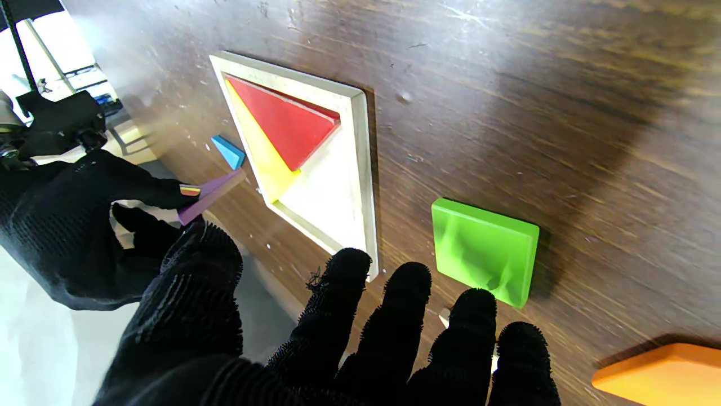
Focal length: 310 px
[request] Compared with the point at (352, 172), is the point at (660, 309) farther from the camera? Return a boolean.
[reply] False
[request] the point at (366, 271) further than 0.26 m from cam
Return a boolean.
[reply] False
[request] What's the depth to the point at (690, 238) in m?
[reply] Depth: 0.09 m.
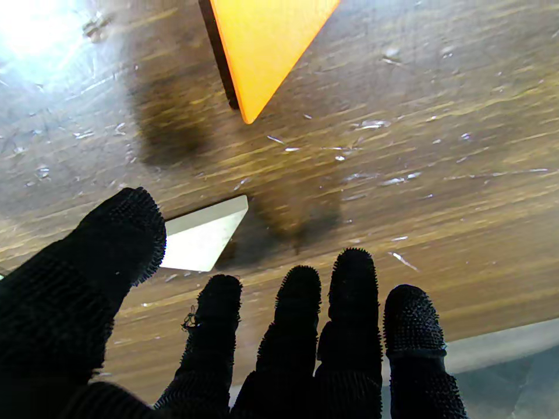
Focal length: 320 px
[request] Compared with the point at (250, 28), is the point at (200, 136) farther from the camera? Return a boolean.
[reply] True
[request] the point at (444, 26) further than 0.05 m from cam
Return a boolean.
[reply] True
[request] What's the depth to the point at (514, 401) in m?
[reply] Depth: 0.35 m.
